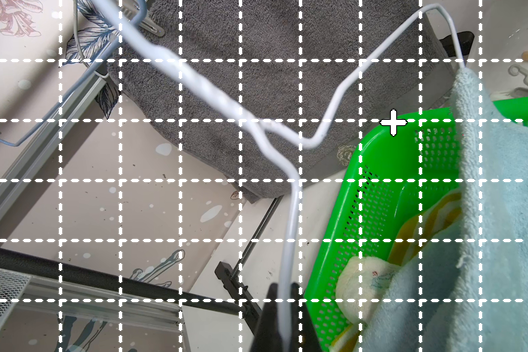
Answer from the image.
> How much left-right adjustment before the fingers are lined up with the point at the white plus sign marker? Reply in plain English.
The left/right gap between the gripper fingers and the point at the white plus sign marker measures 5.9 inches to the right.
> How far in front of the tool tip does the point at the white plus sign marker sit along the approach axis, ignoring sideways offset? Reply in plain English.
Measured along the approach axis, the fingertips are short of the point at the white plus sign marker by 9.3 inches.
